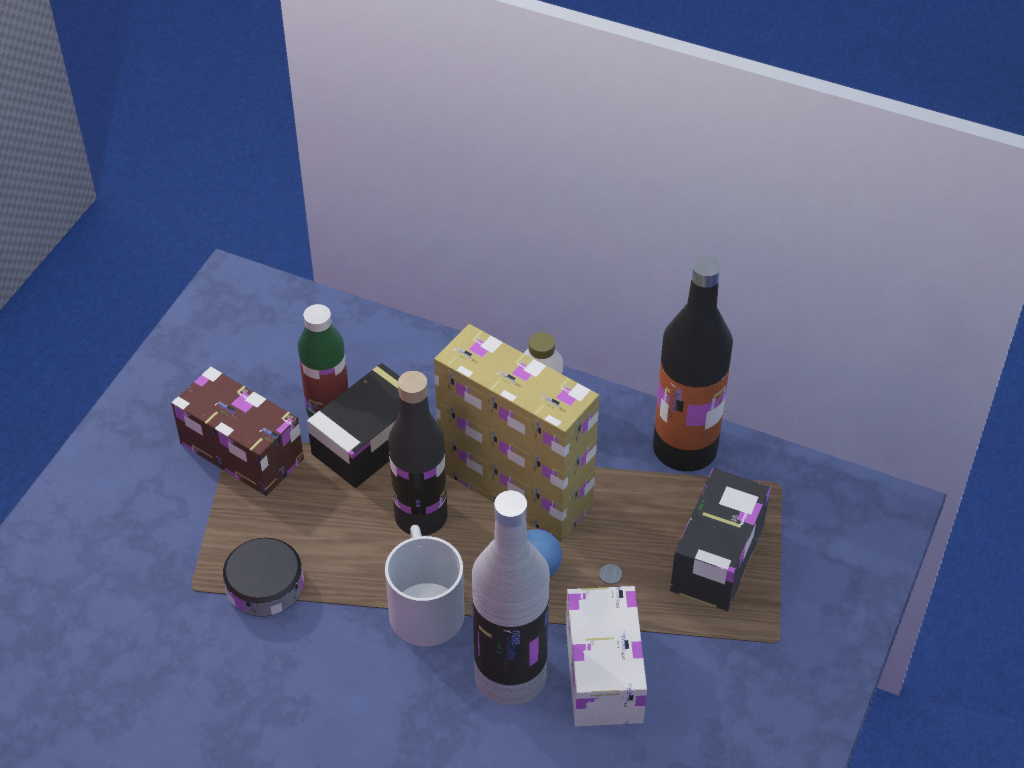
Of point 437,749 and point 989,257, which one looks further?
point 989,257

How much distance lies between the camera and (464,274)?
2520 mm

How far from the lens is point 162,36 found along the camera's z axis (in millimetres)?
3850

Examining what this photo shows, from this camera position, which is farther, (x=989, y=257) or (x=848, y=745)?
(x=989, y=257)

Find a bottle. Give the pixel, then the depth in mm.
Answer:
[510,609], 1744 mm

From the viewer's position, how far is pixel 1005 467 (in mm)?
3098

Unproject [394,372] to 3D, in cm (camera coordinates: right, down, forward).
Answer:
(-13.6, -1.3, 209.2)

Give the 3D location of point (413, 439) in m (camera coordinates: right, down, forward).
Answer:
(-0.104, 0.058, 1.901)

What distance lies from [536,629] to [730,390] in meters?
0.760

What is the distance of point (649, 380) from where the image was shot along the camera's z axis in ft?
8.252

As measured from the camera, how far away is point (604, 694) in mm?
1816

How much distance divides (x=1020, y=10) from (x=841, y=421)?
1852 mm

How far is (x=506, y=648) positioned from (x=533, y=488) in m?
0.234

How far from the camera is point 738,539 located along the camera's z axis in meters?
1.924

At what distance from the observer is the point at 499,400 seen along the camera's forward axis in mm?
1903

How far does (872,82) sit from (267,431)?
2.128 meters

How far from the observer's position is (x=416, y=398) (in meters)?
1.861

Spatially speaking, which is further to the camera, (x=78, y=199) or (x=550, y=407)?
(x=78, y=199)
